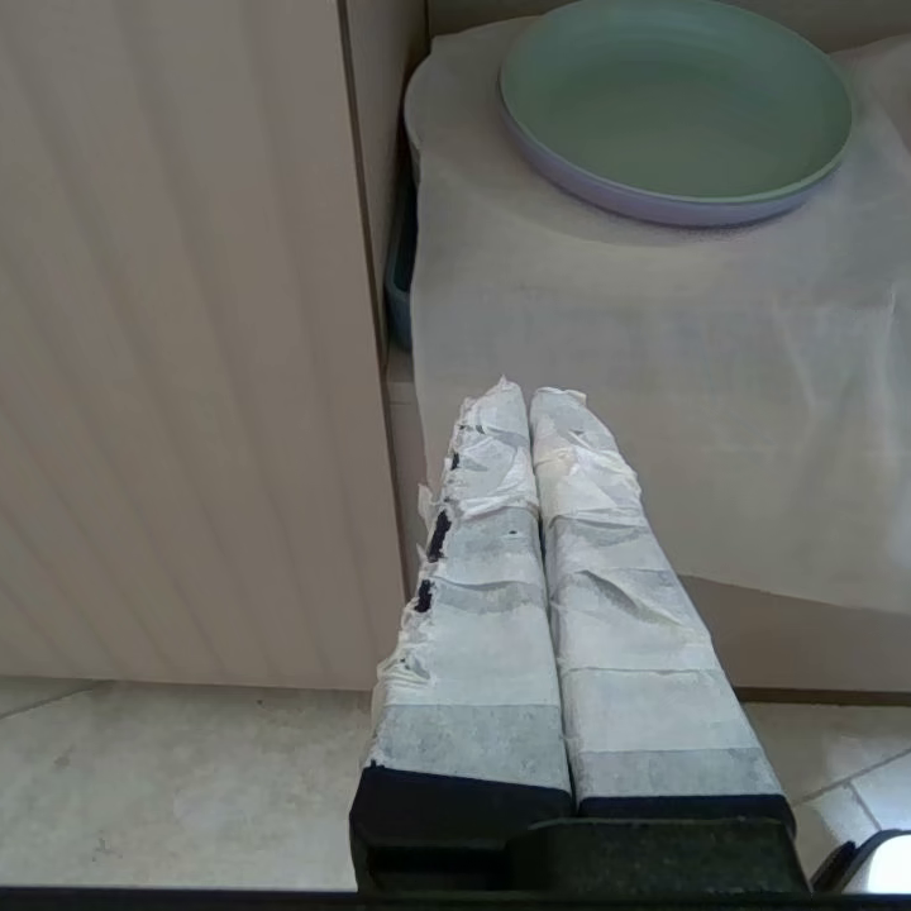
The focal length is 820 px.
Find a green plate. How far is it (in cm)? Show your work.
Location: (673, 92)
Edge pixels: (504, 101), (849, 101)
Apparent size = 849 - 504 = 345 px
Real size ≈ 19.0 cm
Distance from the camera = focal length * real size / apparent size = 820 * 19.0 / 345 = 45.2 cm
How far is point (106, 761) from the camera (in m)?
0.698
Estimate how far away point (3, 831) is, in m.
0.663
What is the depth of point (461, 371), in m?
0.412
